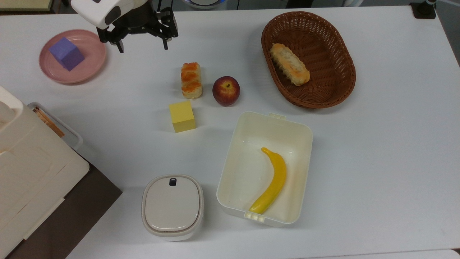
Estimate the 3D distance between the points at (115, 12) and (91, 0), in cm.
3.7
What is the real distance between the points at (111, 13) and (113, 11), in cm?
0.4
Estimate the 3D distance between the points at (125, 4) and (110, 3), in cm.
2.5
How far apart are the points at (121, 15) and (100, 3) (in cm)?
6.1
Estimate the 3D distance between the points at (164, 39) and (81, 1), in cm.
19.4
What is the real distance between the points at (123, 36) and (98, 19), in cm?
14.2
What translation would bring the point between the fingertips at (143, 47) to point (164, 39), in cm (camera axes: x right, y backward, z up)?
5.1, 3.5, 0.7
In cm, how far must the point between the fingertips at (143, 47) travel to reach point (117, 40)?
6.5
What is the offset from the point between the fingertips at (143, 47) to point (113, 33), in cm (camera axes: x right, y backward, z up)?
-4.6, 5.1, 1.4
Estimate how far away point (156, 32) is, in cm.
62.0
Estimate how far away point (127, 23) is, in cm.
55.5
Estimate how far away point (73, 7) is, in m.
0.486
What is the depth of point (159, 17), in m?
0.600
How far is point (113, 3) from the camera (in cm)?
47.8
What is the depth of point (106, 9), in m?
0.477
